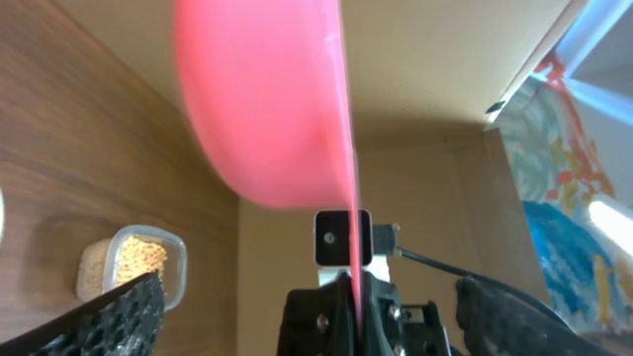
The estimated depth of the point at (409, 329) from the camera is 201mm.
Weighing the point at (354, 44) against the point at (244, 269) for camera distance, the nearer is the point at (354, 44).
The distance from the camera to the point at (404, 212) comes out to 832mm.
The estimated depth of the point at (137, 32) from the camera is 486mm.
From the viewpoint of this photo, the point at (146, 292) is 86mm away.
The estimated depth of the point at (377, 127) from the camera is 823mm.
